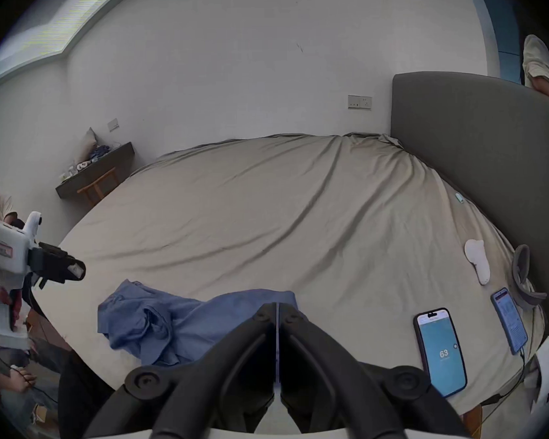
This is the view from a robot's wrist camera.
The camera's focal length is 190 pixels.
Guess how far the spot at x=172, y=360 is from the lens. Use centimeters. Don't use digits. Answer: twenty centimetres
Could you check if the spot at x=239, y=234 is closer to the camera than 70 centimetres? Answer: yes
Checking: how far is the spot at x=342, y=310 from my camera right now, in centimeters? Don't use digits. Answer: twenty-seven centimetres
Is the spot at x=212, y=75 at a shallower depth than the spot at x=273, y=241? Answer: no
Work out how far the spot at x=261, y=282 is from the camera's viewpoint. Use centimeters. Don't use digits. Answer: thirty-four centimetres
